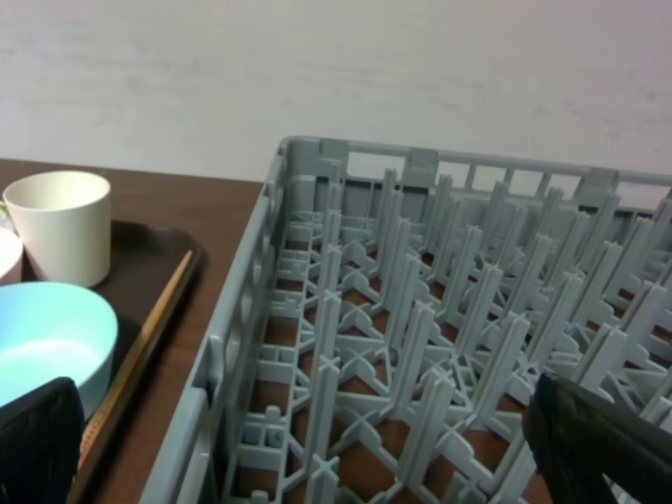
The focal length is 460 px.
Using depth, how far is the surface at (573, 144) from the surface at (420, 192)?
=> 0.237 m
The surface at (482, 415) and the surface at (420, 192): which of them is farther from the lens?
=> The surface at (420, 192)
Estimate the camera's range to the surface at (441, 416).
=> 0.235 m
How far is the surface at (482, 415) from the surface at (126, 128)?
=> 0.534 m
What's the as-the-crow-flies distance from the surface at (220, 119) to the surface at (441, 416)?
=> 0.468 m
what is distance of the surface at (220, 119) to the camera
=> 0.572 m
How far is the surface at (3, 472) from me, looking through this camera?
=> 0.066 m
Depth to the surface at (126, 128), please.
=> 0.575 m
